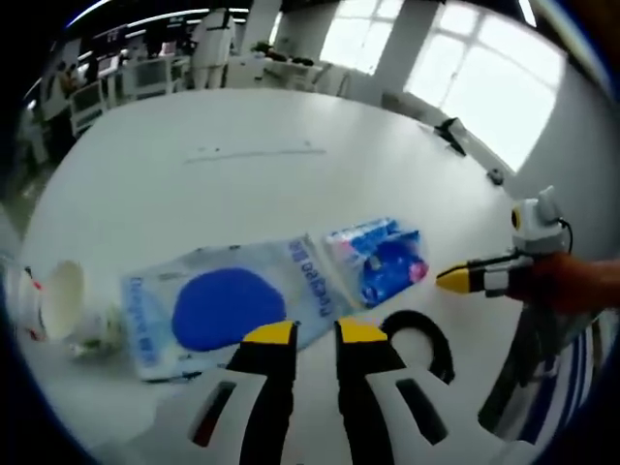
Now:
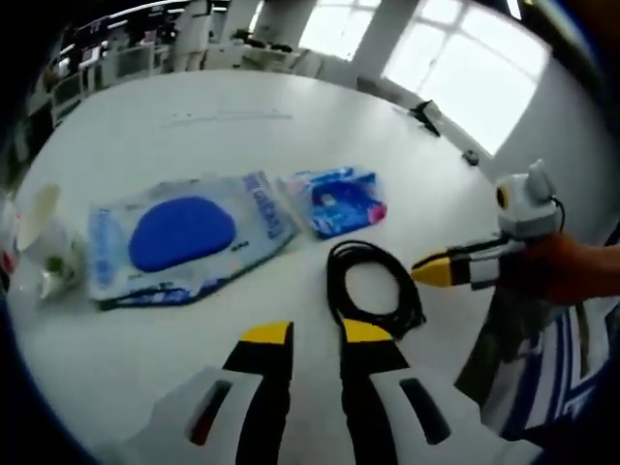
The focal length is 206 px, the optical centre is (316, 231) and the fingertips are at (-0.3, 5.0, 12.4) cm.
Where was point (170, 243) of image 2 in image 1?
[219, 323]
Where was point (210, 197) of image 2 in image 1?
[254, 268]
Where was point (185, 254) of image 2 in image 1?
[236, 335]
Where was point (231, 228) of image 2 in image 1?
[280, 305]
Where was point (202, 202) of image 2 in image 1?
[247, 275]
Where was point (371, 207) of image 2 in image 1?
[413, 265]
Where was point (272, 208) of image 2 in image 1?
[323, 285]
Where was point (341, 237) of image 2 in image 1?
[386, 303]
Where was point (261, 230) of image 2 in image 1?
[312, 307]
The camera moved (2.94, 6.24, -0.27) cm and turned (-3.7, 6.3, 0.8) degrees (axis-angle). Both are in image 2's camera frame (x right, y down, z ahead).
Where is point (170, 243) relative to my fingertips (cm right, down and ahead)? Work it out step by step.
In image 1: (219, 323)
Lens distortion: too large to triangulate
Depth by eye ≈ 15.2 cm
Right of the camera ≈ -13.1 cm
Down from the camera ≈ 1.1 cm
Offset = (right, down, depth) - fingertips = (-13.1, 1.1, 15.2) - (-0.3, 5.0, 12.4) = (-12.8, -3.9, 2.8) cm
Between the fingers? no
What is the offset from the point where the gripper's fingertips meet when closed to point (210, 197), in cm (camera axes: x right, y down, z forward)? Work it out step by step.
In image 1: (254, 268)
Lens distortion: too large to triangulate
Depth by eye ≈ 19.9 cm
Right of the camera ≈ -11.4 cm
Down from the camera ≈ -3.7 cm
Offset = (right, down, depth) - fingertips = (-11.4, -3.7, 19.9) - (-0.3, 5.0, 12.4) = (-11.1, -8.7, 7.5) cm
Between the fingers? no
